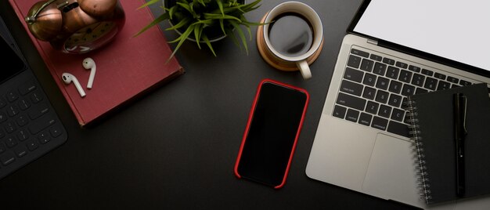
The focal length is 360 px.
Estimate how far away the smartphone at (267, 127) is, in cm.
66.0
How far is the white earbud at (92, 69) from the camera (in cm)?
60.8
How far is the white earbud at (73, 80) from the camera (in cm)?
60.6
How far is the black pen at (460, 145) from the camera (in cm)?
62.7
